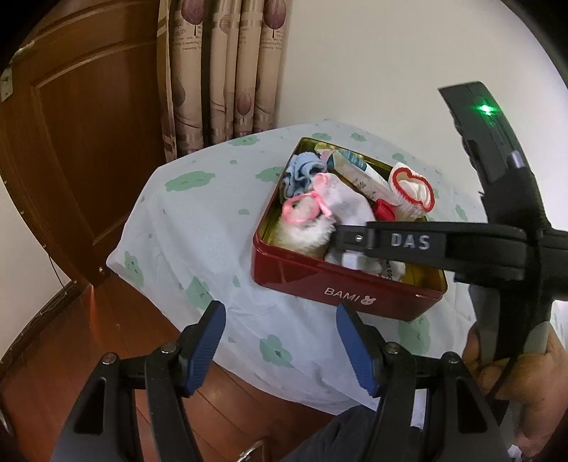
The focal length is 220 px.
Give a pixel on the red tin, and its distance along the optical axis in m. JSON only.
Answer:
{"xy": [341, 288], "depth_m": 0.161}

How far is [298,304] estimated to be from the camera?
182 millimetres

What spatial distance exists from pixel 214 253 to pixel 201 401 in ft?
2.016

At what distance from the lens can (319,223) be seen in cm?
17.1

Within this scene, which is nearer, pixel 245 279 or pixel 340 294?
pixel 340 294

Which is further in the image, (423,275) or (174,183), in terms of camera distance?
(174,183)

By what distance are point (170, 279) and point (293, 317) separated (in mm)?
189

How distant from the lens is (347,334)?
0.309ft

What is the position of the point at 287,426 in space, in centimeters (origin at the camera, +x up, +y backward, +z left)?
(-58.0, -51.3, -2.0)

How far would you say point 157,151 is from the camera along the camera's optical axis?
2.102 ft

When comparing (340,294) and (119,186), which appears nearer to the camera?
(340,294)

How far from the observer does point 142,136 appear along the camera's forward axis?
556 mm

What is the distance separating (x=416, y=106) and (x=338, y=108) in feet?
0.837

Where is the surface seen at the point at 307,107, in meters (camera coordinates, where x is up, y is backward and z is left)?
(0.483, -0.662, -0.093)

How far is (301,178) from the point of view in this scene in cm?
22.0

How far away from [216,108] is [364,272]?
0.663 m

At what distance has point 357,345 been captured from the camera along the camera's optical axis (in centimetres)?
8.1

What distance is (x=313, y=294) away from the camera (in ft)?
0.579
